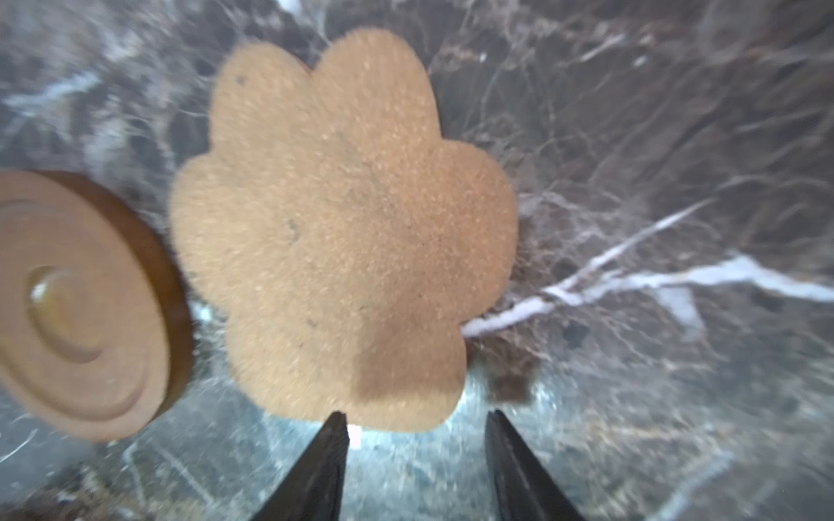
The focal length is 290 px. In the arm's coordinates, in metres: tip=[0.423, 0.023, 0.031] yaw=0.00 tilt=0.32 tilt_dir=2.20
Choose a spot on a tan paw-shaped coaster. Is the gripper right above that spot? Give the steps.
Tan paw-shaped coaster: pixel (334, 266)
Spot straight below the gripper: (416, 407)
Error right in the image ~ -0.027 m
Error up in the image ~ 0.047 m
Image right, in the arm's axes = (cos(yaw), sin(yaw)) = (cos(0.00), sin(0.00)) = (1.000, 0.000)
Image up, in the arm's axes = (-sin(yaw), cos(yaw)) = (0.000, 1.000)
Move = error right * image right + error up * image up = -0.027 * (1.000, 0.000) + 0.047 * (0.000, 1.000) = (-0.027, 0.047) m
Target = tip + move = (0.423, 0.023) + (-0.027, 0.047) = (0.396, 0.070) m
Length of the move = sqrt((-0.027)**2 + 0.047**2) = 0.054 m
Lined up (within 0.02 m)? 0.054 >= 0.02, so no
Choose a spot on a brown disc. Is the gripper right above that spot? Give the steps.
Brown disc: pixel (94, 310)
Spot straight below the gripper: (416, 407)
Error right in the image ~ -0.132 m
Error up in the image ~ 0.026 m
Image right, in the arm's axes = (cos(yaw), sin(yaw)) = (cos(0.00), sin(0.00)) = (1.000, 0.000)
Image up, in the arm's axes = (-sin(yaw), cos(yaw)) = (0.000, 1.000)
Move = error right * image right + error up * image up = -0.132 * (1.000, 0.000) + 0.026 * (0.000, 1.000) = (-0.132, 0.026) m
Target = tip + move = (0.423, 0.023) + (-0.132, 0.026) = (0.291, 0.049) m
Length of the move = sqrt((-0.132)**2 + 0.026**2) = 0.135 m
Lined up (within 0.02 m)? 0.135 >= 0.02, so no
